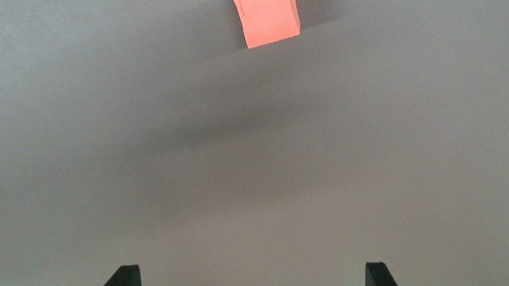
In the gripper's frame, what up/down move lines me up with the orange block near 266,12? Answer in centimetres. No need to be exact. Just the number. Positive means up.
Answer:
16
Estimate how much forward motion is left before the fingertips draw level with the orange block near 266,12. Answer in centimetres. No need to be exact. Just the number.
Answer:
26
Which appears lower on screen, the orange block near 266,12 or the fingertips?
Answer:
the fingertips
